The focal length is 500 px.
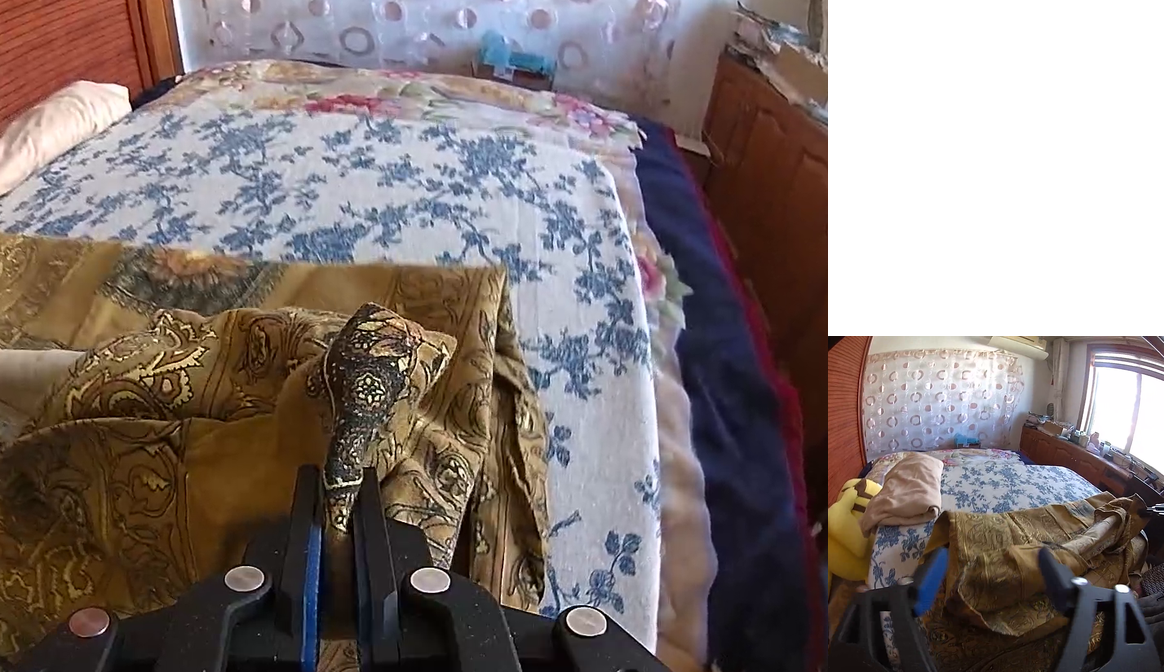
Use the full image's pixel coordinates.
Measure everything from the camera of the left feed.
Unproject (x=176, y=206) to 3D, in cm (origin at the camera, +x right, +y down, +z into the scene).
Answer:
(-17.3, -9.8, 33.8)

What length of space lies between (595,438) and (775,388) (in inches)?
22.87

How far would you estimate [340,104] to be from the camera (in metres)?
1.166

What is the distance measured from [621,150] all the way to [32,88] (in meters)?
1.385

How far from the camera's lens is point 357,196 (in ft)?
1.153

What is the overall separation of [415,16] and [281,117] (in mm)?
1697

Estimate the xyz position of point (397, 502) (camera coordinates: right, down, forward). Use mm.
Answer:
(-3, 41, 122)

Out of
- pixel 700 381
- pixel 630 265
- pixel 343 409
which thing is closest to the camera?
pixel 343 409

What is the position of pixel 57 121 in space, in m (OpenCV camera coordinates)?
(-0.365, -0.235, 0.404)

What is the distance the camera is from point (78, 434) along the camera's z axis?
13.7 centimetres

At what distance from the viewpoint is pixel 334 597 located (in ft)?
0.280

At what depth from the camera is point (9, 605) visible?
0.425 ft

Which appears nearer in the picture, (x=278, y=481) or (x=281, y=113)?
(x=278, y=481)

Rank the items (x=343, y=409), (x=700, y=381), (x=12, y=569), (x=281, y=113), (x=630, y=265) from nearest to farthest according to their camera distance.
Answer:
(x=343, y=409), (x=12, y=569), (x=630, y=265), (x=281, y=113), (x=700, y=381)

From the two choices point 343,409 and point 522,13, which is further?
point 522,13

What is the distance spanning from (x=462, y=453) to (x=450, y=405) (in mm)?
24

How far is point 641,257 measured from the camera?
0.765 meters

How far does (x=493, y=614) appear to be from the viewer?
2.66 inches

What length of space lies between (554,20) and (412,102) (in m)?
0.977

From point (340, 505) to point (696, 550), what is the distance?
0.479 meters

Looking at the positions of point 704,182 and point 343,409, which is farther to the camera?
point 704,182

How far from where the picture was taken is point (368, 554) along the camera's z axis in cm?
8.3

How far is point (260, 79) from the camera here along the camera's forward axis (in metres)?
1.285
